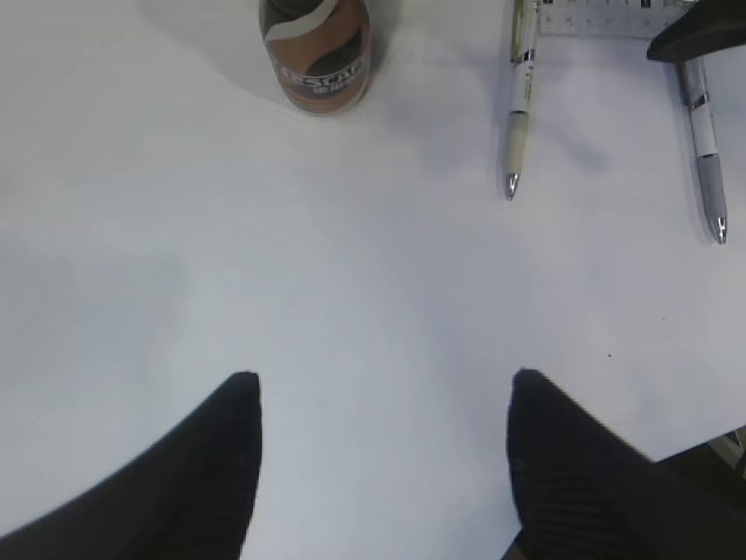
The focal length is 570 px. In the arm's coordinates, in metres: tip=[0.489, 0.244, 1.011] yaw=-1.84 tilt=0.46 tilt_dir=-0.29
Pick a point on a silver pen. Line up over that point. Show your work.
Silver pen: at (511, 162)
Going straight down, the gripper lands at: (374, 348)
Offset right in the picture ≈ 0.084 m
Offset up in the picture ≈ 0.117 m
Picture right, in the arm's axes = (cos(yaw), sin(yaw)) = (cos(-1.84), sin(-1.84)) = (-0.266, -0.964)
Picture up, in the arm's axes = (-sin(yaw), cos(yaw)) = (0.964, -0.266)
Move = offset right × picture right + offset up × picture up = 0.084 × (-0.266, -0.964) + 0.117 × (0.964, -0.266) = (0.090, -0.112) m
Goal = tip + move = (0.489, 0.244) + (0.090, -0.112) = (0.579, 0.132) m
Distance to move = √(0.090² + (-0.112)²) = 0.144 m
Lined up before the move (within 0.02 m)? 0.144 ≥ 0.02, so no
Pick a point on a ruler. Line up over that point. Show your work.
Ruler: at (565, 18)
Going straight down, the gripper lands at: (374, 348)
Offset right in the picture ≈ 0.121 m
Offset up in the picture ≈ 0.213 m
Picture right, in the arm's axes = (cos(yaw), sin(yaw)) = (cos(-1.84), sin(-1.84)) = (-0.266, -0.964)
Picture up, in the arm's axes = (-sin(yaw), cos(yaw)) = (0.964, -0.266)
Move = offset right × picture right + offset up × picture up = 0.121 × (-0.266, -0.964) + 0.213 × (0.964, -0.266) = (0.173, -0.173) m
Goal = tip + move = (0.489, 0.244) + (0.173, -0.173) = (0.662, 0.071) m
Distance to move = √(0.173² + (-0.173)²) = 0.245 m
Lined up before the move (within 0.02 m)? 0.245 ≥ 0.02, so no
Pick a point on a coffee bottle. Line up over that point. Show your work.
Coffee bottle: at (317, 40)
Going straight down, the gripper lands at: (374, 348)
Offset right in the picture ≈ -0.029 m
Offset up in the picture ≈ 0.148 m
Picture right, in the arm's axes = (cos(yaw), sin(yaw)) = (cos(-1.84), sin(-1.84)) = (-0.266, -0.964)
Picture up, in the arm's axes = (-sin(yaw), cos(yaw)) = (0.964, -0.266)
Move = offset right × picture right + offset up × picture up = -0.029 × (-0.266, -0.964) + 0.148 × (0.964, -0.266) = (0.150, -0.011) m
Goal = tip + move = (0.489, 0.244) + (0.150, -0.011) = (0.639, 0.233) m
Distance to move = √(0.150² + (-0.011)²) = 0.150 m
Lined up before the move (within 0.02 m)? 0.150 ≥ 0.02, so no
